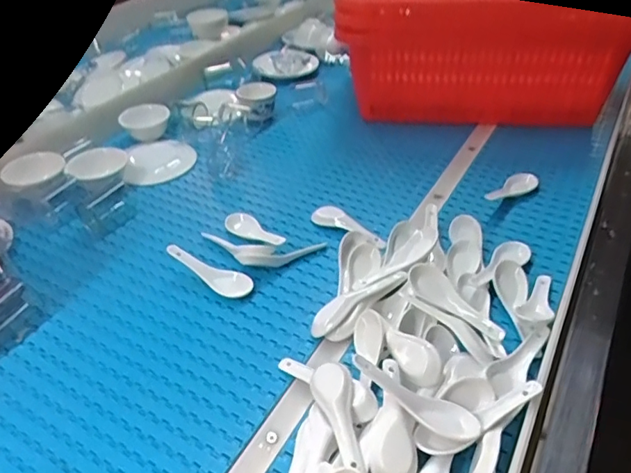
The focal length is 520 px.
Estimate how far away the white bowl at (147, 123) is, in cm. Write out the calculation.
Opposite edges: (117, 119), (169, 119)
True span across the view ≈ 9.6 cm
Span in pixels = 169 - 117 = 52 px
Distance = focal length * true span / span in pixels = 520 * 9.6 / 52 = 96.0 cm
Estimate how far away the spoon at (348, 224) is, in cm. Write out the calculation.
Opposite edges: (311, 214), (385, 242)
True span across the view ≈ 11.1 cm
Span in pixels = sqrt((385 - 311)^2 + (242 - 214)^2) = 79 px
Distance = focal length * true span / span in pixels = 520 * 11.1 / 79 = 73.1 cm
